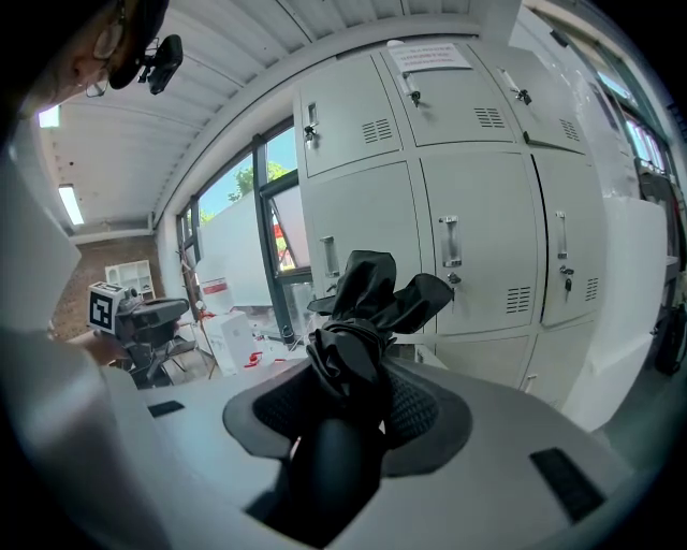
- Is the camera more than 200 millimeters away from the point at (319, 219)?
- yes
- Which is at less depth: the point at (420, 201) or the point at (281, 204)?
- the point at (420, 201)
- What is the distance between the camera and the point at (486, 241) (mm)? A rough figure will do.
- 293 millimeters
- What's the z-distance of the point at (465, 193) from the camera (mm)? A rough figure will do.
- 292 millimeters
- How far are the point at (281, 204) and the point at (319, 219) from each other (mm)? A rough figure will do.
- 1305 millimeters
